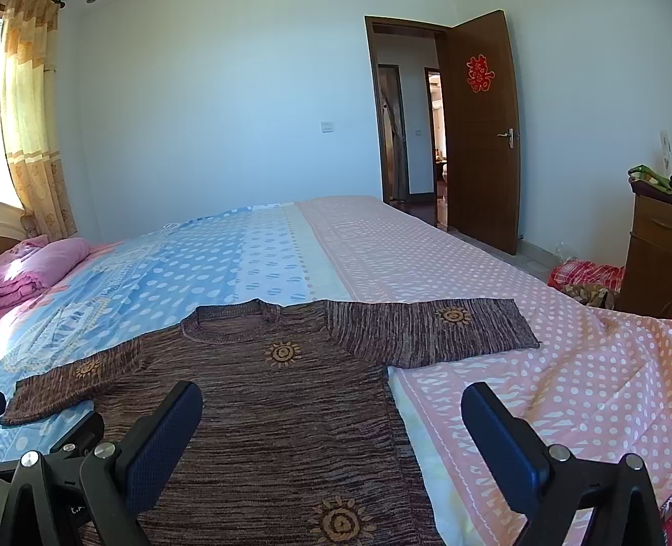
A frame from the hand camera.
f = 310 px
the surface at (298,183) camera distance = 241 centimetres
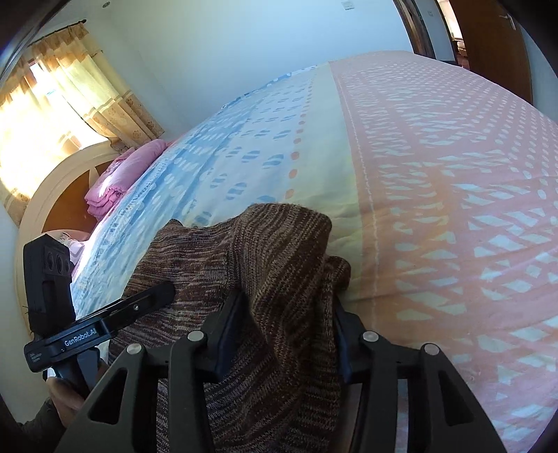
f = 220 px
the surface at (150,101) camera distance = 149 centimetres
